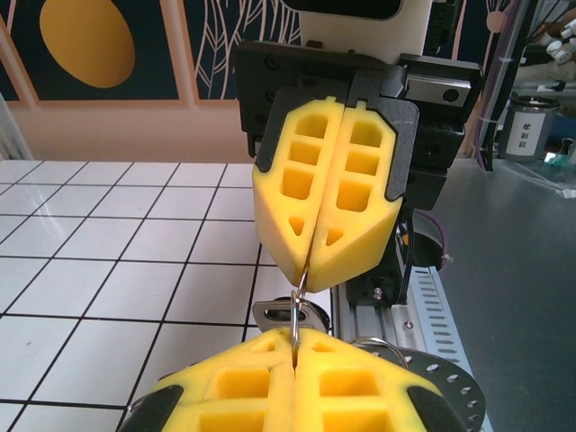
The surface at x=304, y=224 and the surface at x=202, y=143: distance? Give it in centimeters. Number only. 70.7
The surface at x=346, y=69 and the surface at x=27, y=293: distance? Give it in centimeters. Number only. 50.2
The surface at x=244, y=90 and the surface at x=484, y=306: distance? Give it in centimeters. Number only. 40.5
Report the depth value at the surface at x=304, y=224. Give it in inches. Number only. 4.4
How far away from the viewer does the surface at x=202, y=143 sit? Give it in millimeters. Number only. 773
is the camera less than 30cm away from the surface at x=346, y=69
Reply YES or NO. YES
